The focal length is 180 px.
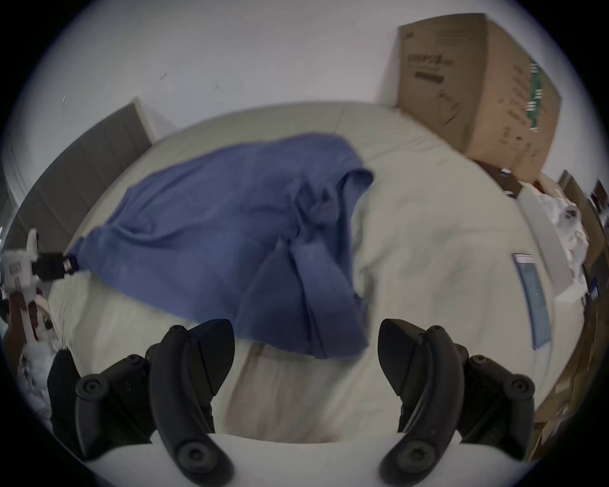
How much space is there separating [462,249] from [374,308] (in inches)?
5.27

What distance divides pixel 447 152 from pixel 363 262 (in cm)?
37.8

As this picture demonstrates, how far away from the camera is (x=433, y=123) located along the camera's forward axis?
41.3 centimetres

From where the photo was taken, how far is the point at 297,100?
58.1 cm

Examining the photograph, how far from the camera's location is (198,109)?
69.7 cm

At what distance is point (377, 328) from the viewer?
0.126m

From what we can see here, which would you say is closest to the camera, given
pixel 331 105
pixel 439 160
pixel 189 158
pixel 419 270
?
pixel 419 270

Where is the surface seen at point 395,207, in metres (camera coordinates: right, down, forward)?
(0.107, -0.042, 0.191)

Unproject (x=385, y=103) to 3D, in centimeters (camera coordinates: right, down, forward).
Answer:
(35.1, -60.5, 56.9)

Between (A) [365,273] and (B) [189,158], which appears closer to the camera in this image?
(A) [365,273]

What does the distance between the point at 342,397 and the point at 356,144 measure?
35.6 cm

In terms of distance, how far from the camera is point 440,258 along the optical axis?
149mm

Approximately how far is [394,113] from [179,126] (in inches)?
39.40

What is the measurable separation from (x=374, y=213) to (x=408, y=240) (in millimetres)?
47

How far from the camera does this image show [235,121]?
0.463 meters

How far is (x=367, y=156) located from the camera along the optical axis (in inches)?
10.34

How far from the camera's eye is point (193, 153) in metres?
0.346

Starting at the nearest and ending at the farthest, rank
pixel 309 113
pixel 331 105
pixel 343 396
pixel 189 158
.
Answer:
pixel 343 396 < pixel 189 158 < pixel 309 113 < pixel 331 105

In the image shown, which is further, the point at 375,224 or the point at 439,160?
the point at 439,160

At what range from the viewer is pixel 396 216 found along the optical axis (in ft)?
0.599

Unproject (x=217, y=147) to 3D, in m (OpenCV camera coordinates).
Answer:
(-0.195, -0.216, 0.338)

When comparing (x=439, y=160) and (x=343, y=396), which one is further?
(x=439, y=160)

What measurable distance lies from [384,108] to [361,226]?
62.2cm
